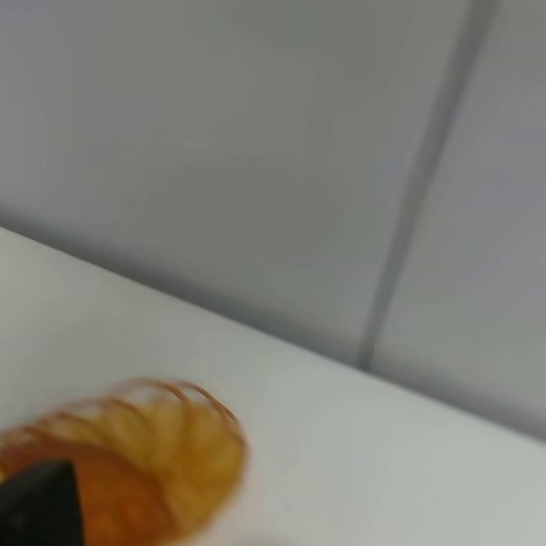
Tell me the along-axis distance from the gripper's tips to the bakery at (108, 512). Measure in metres. Just the number.

0.312

Does the bakery at (108, 512) lie on the left-hand or right-hand side of the gripper?

left

